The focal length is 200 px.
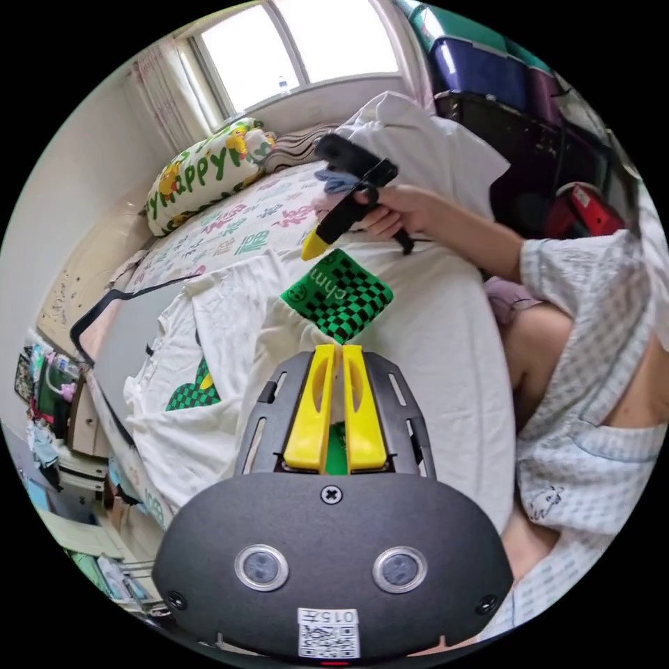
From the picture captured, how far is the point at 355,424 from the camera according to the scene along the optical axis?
0.240 feet

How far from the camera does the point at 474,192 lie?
0.290 meters

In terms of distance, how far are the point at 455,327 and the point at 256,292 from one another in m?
0.345

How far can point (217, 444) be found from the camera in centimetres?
22.9

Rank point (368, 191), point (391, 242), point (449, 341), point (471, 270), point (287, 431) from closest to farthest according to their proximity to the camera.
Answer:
1. point (287, 431)
2. point (368, 191)
3. point (449, 341)
4. point (471, 270)
5. point (391, 242)

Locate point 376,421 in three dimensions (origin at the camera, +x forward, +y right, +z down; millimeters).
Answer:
(74, 16, 33)

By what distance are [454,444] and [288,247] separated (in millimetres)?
490

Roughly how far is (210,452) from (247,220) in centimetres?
72.1

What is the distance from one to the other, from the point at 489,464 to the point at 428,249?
0.349 m

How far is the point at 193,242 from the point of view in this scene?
697mm

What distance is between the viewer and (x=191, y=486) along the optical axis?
0.662 feet

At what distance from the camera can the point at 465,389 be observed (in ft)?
0.658

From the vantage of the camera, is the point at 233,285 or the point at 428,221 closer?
the point at 428,221

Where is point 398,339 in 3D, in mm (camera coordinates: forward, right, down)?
(250, 81, -1)

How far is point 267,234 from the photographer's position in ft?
1.622

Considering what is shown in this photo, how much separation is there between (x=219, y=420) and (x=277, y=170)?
1.479 meters

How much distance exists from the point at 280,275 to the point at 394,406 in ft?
1.127

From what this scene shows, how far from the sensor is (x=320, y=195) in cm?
41.9

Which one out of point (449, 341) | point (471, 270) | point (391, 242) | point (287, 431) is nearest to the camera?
point (287, 431)

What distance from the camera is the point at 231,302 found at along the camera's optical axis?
36.4 centimetres

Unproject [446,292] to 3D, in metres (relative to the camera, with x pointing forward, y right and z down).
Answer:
(0.266, 0.167, -0.072)

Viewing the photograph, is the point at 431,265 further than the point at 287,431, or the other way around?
the point at 431,265
